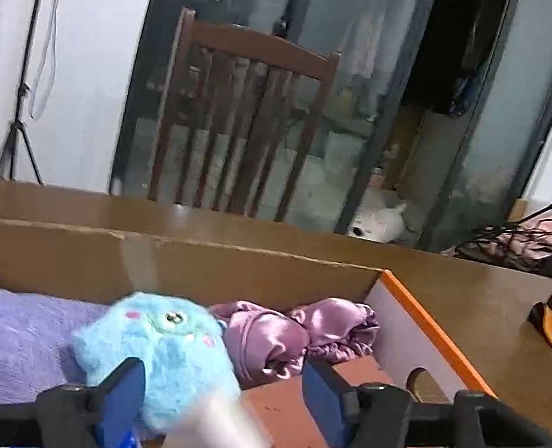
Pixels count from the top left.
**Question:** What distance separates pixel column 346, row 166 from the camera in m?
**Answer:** 2.22

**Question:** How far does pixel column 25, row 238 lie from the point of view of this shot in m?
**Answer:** 0.23

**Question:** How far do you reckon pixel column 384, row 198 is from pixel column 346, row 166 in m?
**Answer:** 0.69

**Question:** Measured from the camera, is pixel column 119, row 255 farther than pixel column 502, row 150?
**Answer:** Nope

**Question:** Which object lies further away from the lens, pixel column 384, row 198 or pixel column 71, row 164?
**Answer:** pixel column 384, row 198

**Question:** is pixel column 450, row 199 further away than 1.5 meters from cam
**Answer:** Yep

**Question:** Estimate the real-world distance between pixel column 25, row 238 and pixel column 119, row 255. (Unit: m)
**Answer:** 0.06

